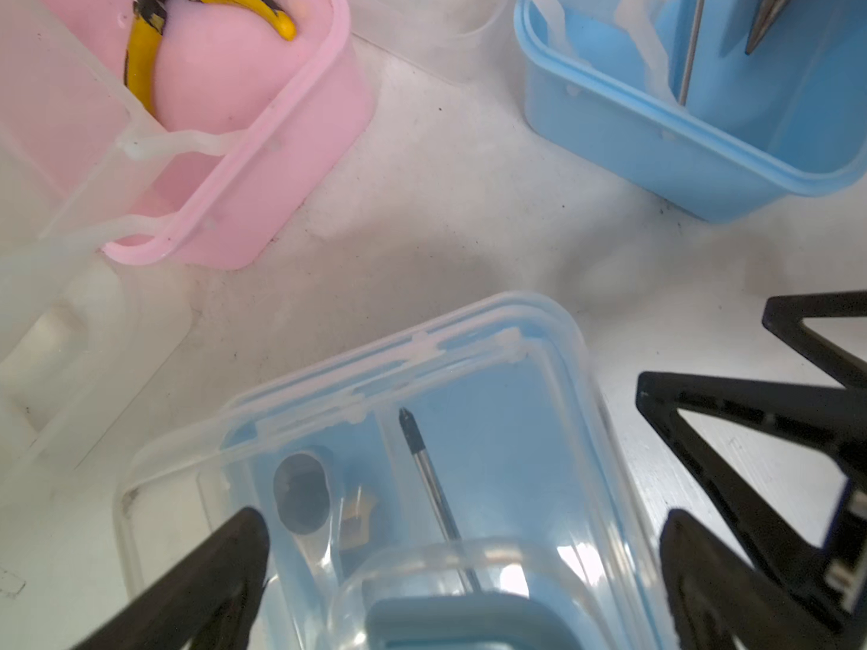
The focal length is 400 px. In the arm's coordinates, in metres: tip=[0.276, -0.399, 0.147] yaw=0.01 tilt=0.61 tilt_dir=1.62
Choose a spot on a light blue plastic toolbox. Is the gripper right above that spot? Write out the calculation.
Light blue plastic toolbox: at (782, 124)
Spot straight below the gripper: (470, 433)
Gap right in the picture: about 0.178 m
Gap up in the picture: about 0.161 m
Picture right, in the arm's axes = (cos(yaw), sin(yaw)) = (cos(0.01), sin(0.01)) = (1.000, 0.010)
Picture up, in the arm's axes = (-sin(yaw), cos(yaw)) = (-0.010, 1.000)
Move = gap right * picture right + gap up * picture up = 0.178 * (1.000, 0.010) + 0.161 * (-0.010, 1.000) = (0.176, 0.163) m
Goal = tip + move = (0.276, -0.399) + (0.176, 0.163) = (0.452, -0.236) m
Length of the move = sqrt(0.176^2 + 0.163^2) = 0.240 m
Lined up (within 0.02 m)? 0.240 >= 0.02, so no
